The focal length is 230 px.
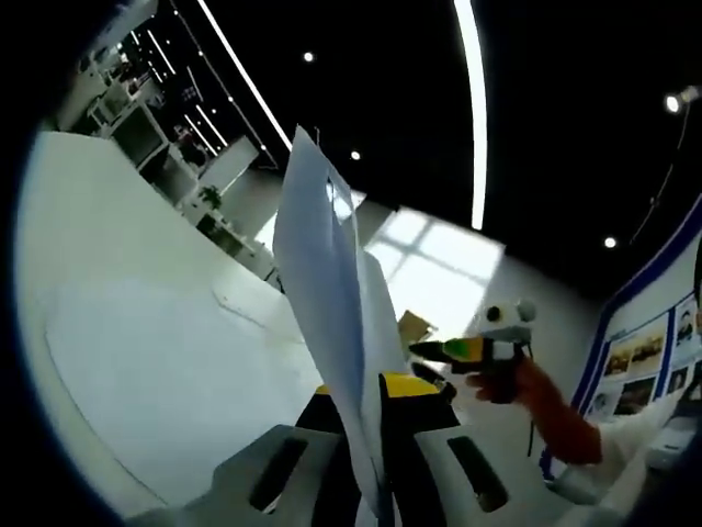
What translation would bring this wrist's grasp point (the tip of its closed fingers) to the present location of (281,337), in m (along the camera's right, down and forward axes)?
(-0.181, 0.097, 0.303)

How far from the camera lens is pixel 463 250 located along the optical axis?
2.88m

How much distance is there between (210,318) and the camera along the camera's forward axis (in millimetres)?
241

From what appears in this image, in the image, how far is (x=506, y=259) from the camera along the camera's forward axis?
2624 mm

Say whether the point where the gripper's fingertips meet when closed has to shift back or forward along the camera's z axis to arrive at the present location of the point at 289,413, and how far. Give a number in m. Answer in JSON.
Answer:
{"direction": "forward", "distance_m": 0.061}

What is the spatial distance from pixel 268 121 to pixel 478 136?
4.71 meters

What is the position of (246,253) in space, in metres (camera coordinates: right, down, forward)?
(-1.845, -0.173, 3.032)

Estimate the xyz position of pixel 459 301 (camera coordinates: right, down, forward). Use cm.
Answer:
(102.1, 42.8, 255.8)

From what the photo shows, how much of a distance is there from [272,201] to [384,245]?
308.2 centimetres

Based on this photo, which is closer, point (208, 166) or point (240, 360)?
point (240, 360)

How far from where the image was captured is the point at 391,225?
11.260 feet

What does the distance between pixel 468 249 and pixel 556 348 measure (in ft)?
5.64

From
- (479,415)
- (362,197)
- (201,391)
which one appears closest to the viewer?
(201,391)

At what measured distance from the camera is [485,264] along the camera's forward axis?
105.64 inches

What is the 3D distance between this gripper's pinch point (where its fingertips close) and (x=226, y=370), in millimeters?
155

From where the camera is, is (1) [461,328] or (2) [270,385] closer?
(2) [270,385]

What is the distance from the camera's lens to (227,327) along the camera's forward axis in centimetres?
26.6

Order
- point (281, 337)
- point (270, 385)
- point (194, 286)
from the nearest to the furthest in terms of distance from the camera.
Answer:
point (270, 385) → point (194, 286) → point (281, 337)

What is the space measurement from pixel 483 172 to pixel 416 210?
1.67m

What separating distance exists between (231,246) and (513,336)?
3620 millimetres

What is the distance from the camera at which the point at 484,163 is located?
172.3 centimetres

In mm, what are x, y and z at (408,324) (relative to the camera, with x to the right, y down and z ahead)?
(282, 459, 1729)

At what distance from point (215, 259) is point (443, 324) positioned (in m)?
2.40

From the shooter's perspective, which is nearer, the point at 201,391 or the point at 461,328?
the point at 201,391

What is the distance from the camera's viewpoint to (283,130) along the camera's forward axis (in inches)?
130.51

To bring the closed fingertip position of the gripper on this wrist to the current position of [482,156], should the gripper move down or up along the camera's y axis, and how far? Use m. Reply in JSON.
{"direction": "up", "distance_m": 0.985}

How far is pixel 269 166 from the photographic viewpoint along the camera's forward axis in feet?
18.79
